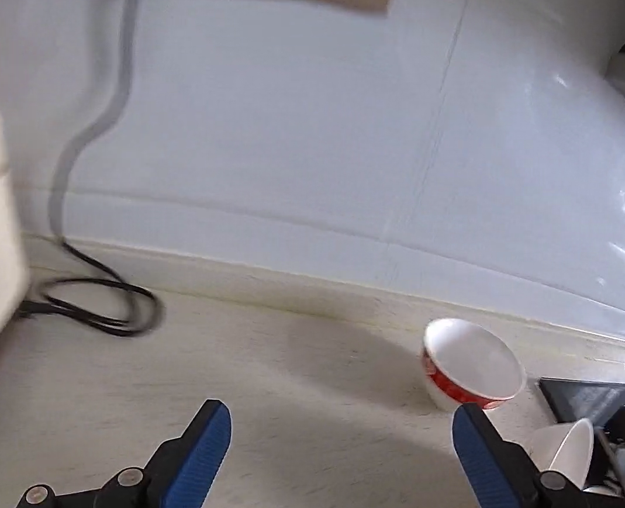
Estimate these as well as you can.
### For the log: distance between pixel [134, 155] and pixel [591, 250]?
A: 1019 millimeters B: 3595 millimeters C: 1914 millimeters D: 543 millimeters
D

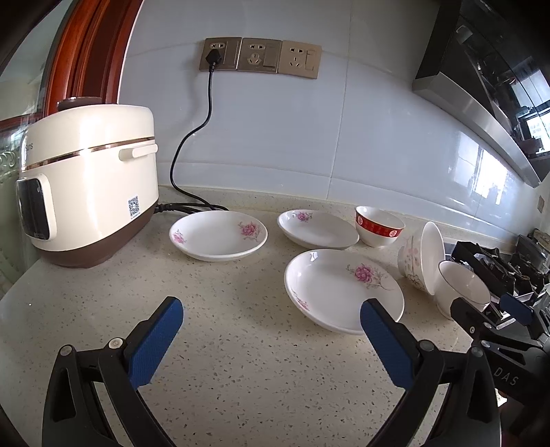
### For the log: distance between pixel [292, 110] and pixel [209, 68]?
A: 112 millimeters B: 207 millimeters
B

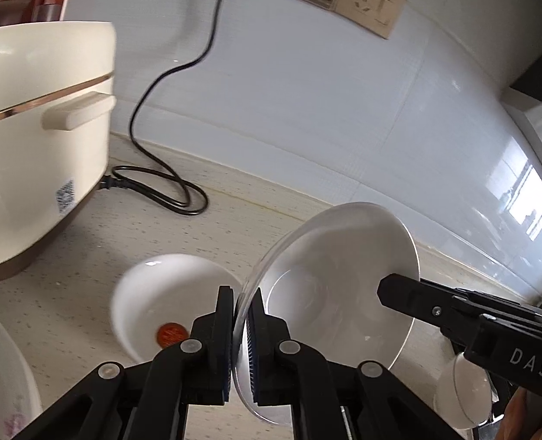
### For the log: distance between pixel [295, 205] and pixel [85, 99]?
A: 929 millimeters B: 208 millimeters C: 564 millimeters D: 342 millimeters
D

